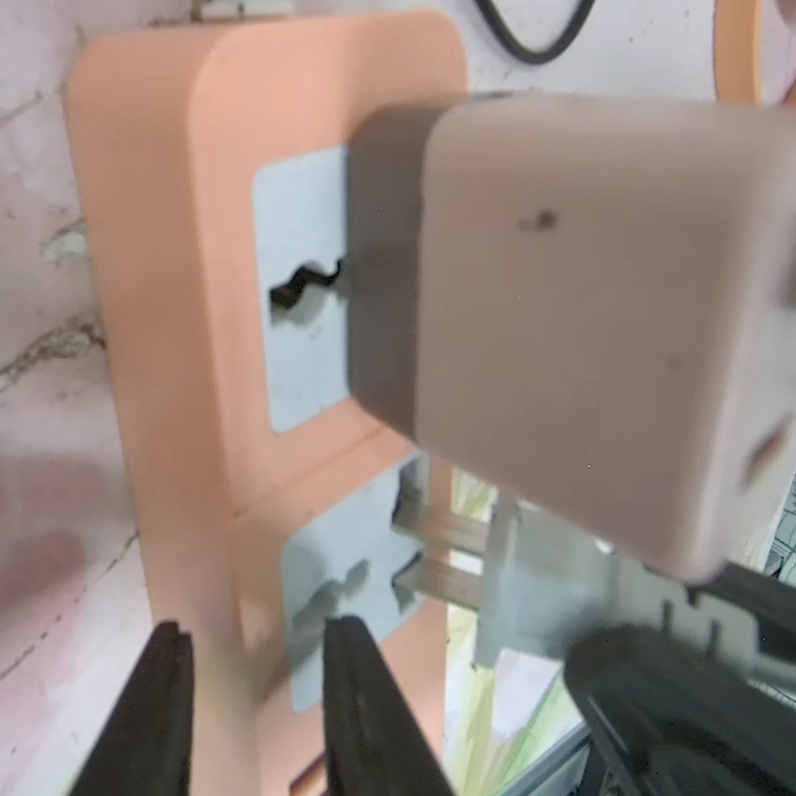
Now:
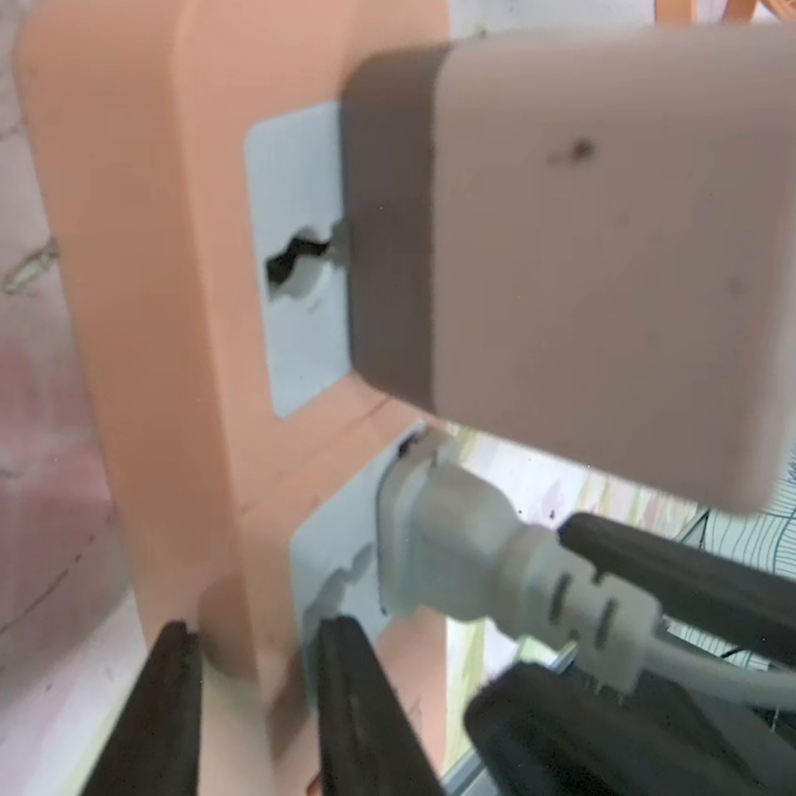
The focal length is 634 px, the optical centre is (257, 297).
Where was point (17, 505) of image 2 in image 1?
out of view
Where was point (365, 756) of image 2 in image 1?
on the gripper
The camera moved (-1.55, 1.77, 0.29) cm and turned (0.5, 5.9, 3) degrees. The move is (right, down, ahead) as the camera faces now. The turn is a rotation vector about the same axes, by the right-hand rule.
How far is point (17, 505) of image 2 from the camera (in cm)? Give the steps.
Match in image 1: out of view, so can't triangulate
Depth ≈ 8.8 cm
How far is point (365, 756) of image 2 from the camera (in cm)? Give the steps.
Match in image 1: it moves with the camera, so can't triangulate
Depth ≈ 6.8 cm
